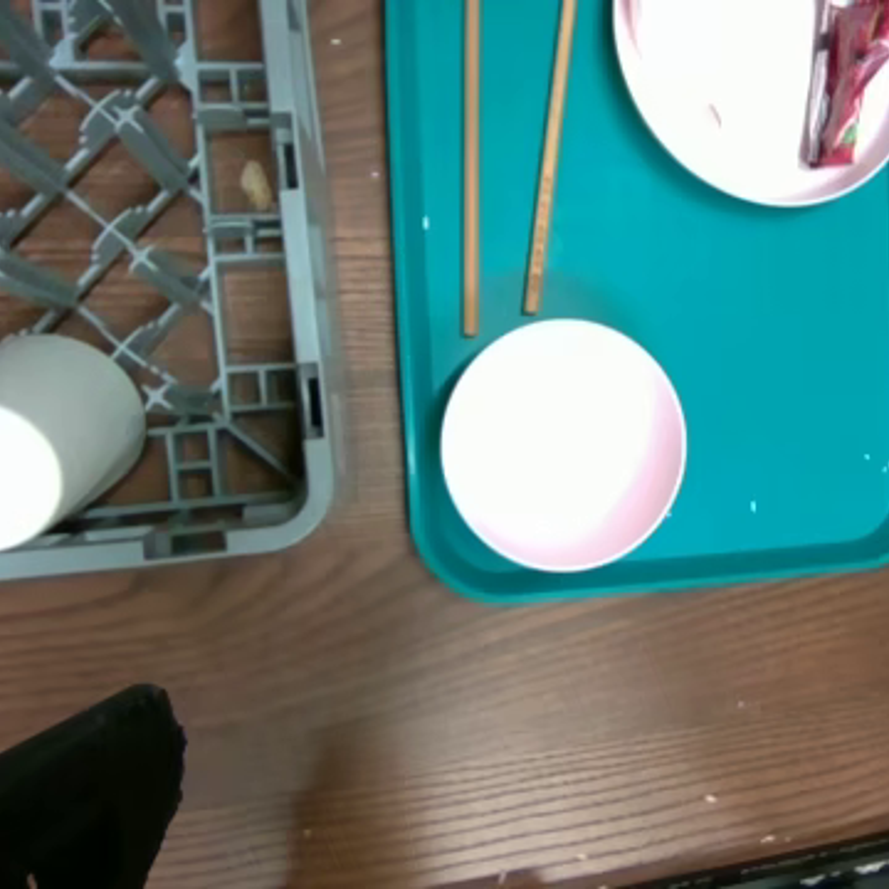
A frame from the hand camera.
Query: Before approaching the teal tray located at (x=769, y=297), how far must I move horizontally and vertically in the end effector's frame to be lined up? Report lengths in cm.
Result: 11.5 right, 5.3 down
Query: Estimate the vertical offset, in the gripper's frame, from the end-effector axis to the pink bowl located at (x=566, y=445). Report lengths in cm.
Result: 10.9 down
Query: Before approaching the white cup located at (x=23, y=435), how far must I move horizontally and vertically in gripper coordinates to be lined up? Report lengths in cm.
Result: 18.4 left, 4.4 down
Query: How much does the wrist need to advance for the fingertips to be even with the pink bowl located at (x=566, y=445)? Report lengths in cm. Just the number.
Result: 30.0
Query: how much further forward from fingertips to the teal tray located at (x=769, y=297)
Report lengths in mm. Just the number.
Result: 376
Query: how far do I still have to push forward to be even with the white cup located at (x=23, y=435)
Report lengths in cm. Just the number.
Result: 17.4
